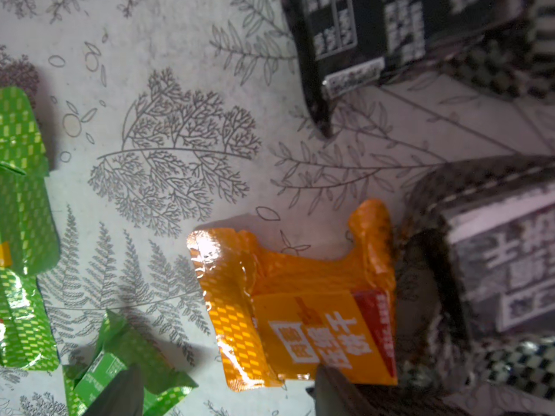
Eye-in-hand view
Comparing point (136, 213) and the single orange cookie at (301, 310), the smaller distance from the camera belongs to the single orange cookie at (301, 310).
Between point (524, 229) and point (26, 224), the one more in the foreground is point (524, 229).
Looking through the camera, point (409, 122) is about 9.6 cm away.
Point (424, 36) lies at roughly 7.4 cm from the camera.
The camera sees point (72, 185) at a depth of 11.8 cm.
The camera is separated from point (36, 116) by 11.2 cm.
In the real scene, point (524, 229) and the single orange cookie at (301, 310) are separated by 5.7 cm, point to point.
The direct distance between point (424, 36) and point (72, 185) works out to 13.4 cm.
